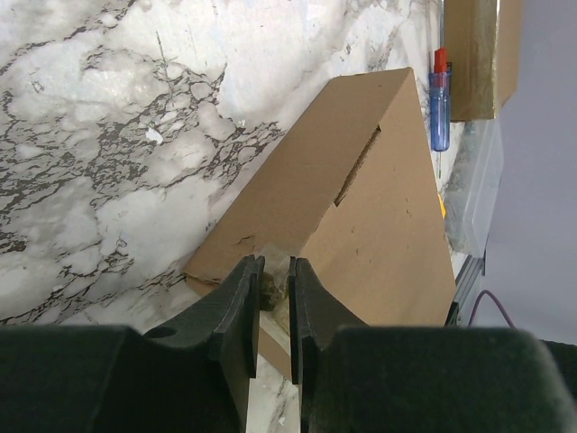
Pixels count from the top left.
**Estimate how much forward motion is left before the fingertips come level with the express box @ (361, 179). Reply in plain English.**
Approx. 5.7 cm.

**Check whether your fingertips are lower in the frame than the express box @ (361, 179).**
Yes.

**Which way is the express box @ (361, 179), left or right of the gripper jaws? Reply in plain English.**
Pretty sure it's right.

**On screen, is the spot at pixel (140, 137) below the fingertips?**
No.

